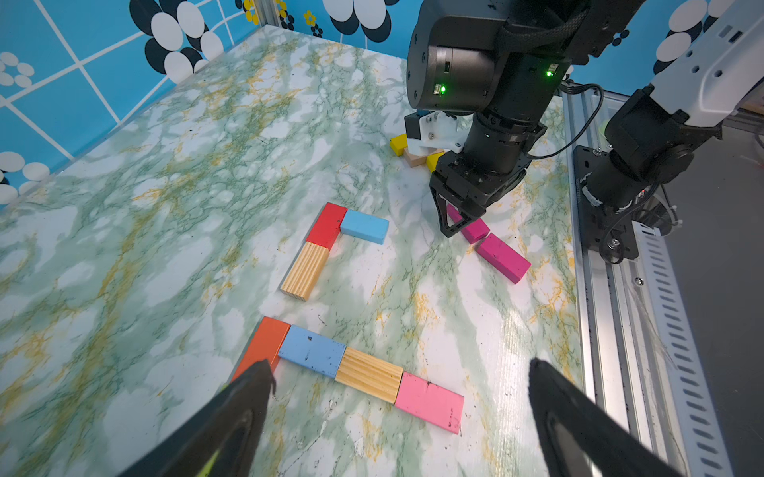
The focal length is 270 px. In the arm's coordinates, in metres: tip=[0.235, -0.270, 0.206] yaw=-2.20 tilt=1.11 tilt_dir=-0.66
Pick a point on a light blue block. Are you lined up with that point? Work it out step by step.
Light blue block: at (365, 225)
Spot straight below the gripper: (382, 412)
Offset right in the image ≈ -0.027 m
Offset up in the image ≈ 0.186 m
Image right, in the arm's axes = (cos(yaw), sin(yaw)) = (cos(-2.20), sin(-2.20)) = (-0.589, -0.808)
Image up, in the arm's axes = (-sin(yaw), cos(yaw)) = (0.808, -0.589)
Move = offset right × image right + offset up × image up = -0.027 × (-0.589, -0.808) + 0.186 × (0.808, -0.589) = (0.166, -0.088) m
Goal = tip + move = (0.235, -0.270) + (0.166, -0.088) = (0.401, -0.358) m
Distance to move = √(0.166² + (-0.088)²) = 0.188 m
Lined up (within 0.02 m)? 0.188 ≥ 0.02, so no
